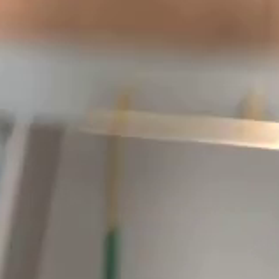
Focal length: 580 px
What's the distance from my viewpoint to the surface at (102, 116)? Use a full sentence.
The surface at (102, 116) appears at a camera distance of 47.1 centimeters.
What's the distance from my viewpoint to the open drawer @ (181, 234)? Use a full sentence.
The open drawer @ (181, 234) appears at a camera distance of 66.1 centimeters.
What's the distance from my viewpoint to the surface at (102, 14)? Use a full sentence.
The surface at (102, 14) appears at a camera distance of 30.9 centimeters.
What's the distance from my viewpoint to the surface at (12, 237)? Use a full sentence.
The surface at (12, 237) appears at a camera distance of 54.7 centimeters.
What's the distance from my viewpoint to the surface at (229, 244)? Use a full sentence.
The surface at (229, 244) appears at a camera distance of 65.2 centimeters.
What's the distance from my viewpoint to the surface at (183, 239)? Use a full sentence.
The surface at (183, 239) appears at a camera distance of 65.9 centimeters.
